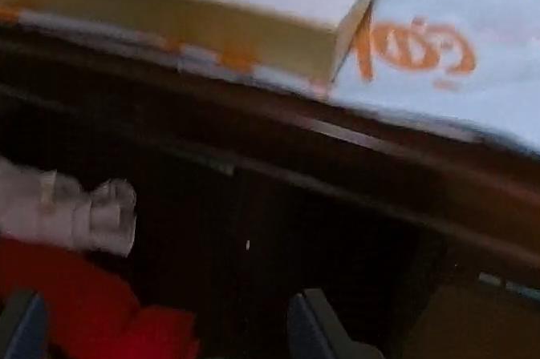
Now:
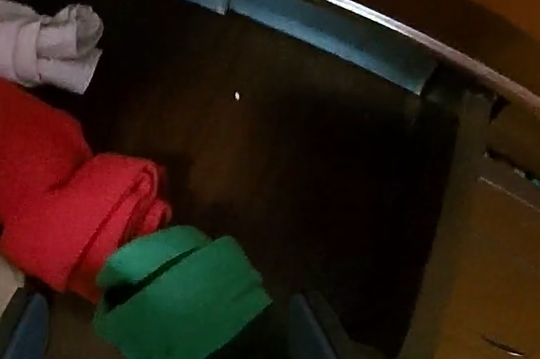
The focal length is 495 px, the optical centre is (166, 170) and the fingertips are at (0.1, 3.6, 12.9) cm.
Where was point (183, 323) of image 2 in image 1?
out of view
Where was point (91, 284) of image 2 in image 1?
out of view
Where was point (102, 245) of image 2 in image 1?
out of view
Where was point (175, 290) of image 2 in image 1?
out of view
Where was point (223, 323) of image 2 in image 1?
out of view
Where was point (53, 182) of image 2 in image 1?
[114, 329]
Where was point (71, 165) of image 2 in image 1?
[126, 316]
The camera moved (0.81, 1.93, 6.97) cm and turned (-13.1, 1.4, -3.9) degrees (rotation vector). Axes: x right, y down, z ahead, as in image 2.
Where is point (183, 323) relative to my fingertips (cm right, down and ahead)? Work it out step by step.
Match in image 1: out of view, so can't triangulate
Depth ≈ 14.7 cm
Right of the camera ≈ 0.5 cm
Down from the camera ≈ 4.7 cm
From the fingertips = (right, down, depth) - fingertips = (0.5, 4.7, 14.7) - (0.1, 3.6, 12.9) = (0.4, 1.1, 1.8) cm
If I closed now, would that point be between the fingertips? maybe
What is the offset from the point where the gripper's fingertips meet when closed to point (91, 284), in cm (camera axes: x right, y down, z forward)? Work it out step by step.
Match in image 1: out of view, so can't triangulate
Depth ≈ 18.1 cm
Right of the camera = (x - centre x) * depth / focal length = (91 - 166) * 18.1 / 495 = -2.7 cm
Down from the camera = (y - centre y) * depth / focal length = (284 - 170) * 18.1 / 495 = 4.2 cm
From the fingertips = (right, down, depth) - fingertips = (-2.7, 4.2, 18.1) - (0.1, 3.6, 12.9) = (-2.8, 0.6, 5.2) cm
If I closed now, would that point be between the fingertips? no
